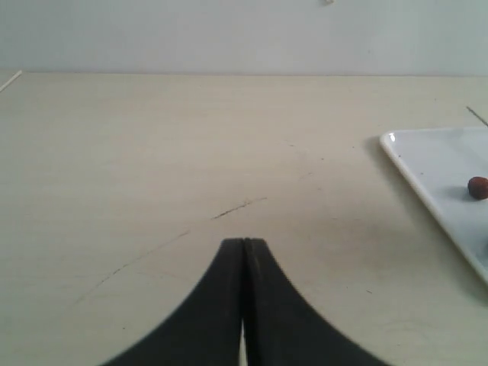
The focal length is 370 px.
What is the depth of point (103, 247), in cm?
33.9
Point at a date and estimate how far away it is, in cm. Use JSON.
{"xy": [478, 188], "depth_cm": 39.8}
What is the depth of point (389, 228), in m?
0.37
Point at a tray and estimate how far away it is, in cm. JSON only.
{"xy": [427, 163], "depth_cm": 45.4}
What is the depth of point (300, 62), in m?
0.66
